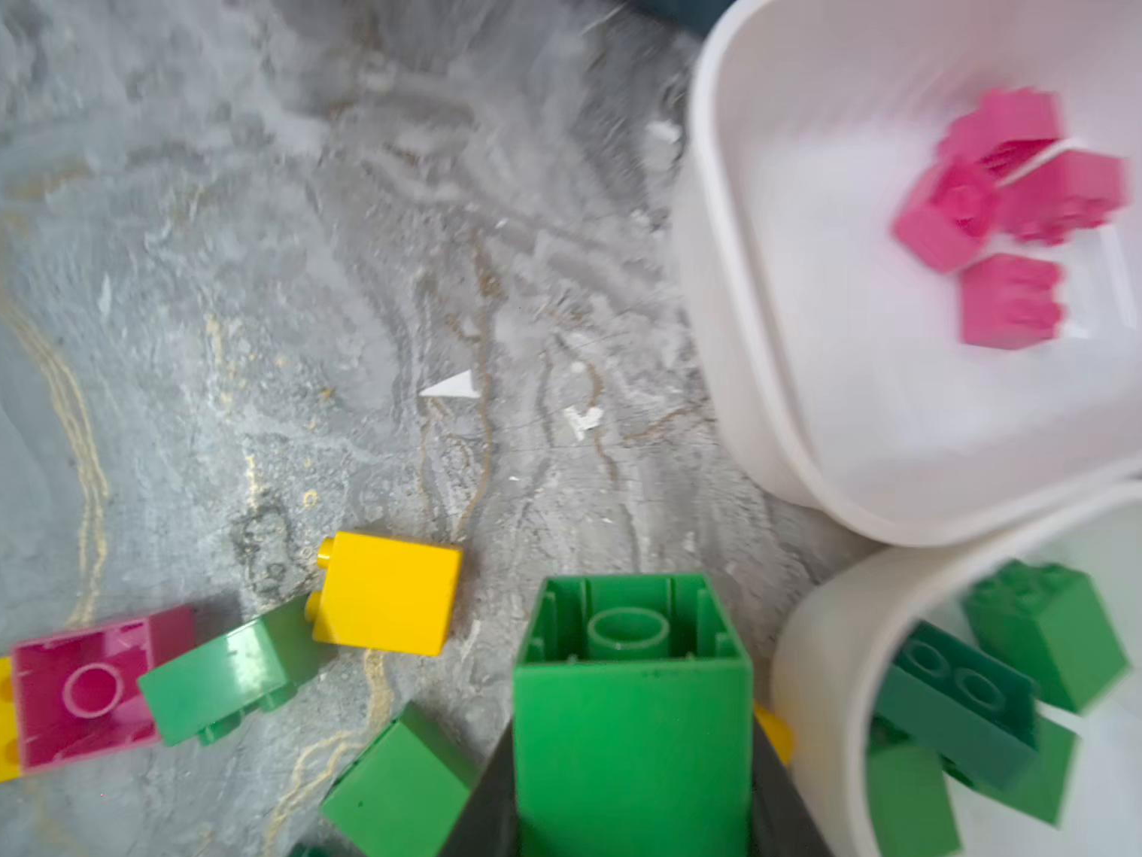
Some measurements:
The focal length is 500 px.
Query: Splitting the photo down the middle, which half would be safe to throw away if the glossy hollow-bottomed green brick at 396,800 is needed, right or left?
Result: right
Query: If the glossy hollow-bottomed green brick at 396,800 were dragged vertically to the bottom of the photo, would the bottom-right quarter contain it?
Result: no
